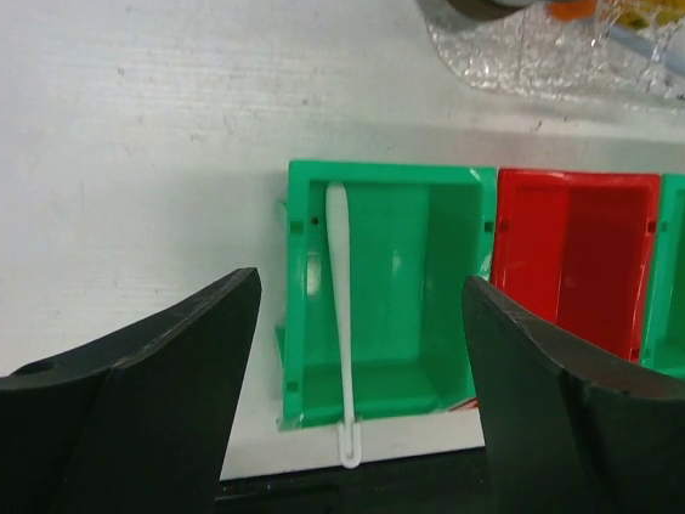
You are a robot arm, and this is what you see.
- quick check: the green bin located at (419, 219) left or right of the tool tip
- Right.
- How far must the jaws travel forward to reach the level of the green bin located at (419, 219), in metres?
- ~0.145 m.
